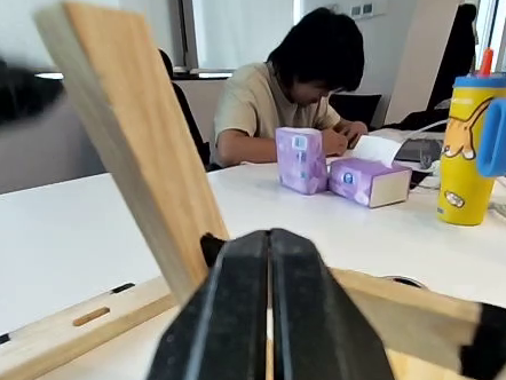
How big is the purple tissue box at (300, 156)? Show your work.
Actual span ~ 12.2 cm
Opposite edges: (299, 128), (303, 192)
Apparent span = sqrt((303 - 299)**2 + (192 - 128)**2) = 64 px
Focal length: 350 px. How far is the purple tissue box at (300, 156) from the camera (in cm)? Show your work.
Depth = focal length * actual span / apparent span = 350 * 12.2 / 64 = 66.7 cm
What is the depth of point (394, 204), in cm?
62.8
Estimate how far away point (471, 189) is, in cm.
50.7
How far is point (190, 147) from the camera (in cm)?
15.0
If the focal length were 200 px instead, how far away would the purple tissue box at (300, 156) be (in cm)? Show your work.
Depth = focal length * actual span / apparent span = 200 * 12.2 / 64 = 38.1 cm
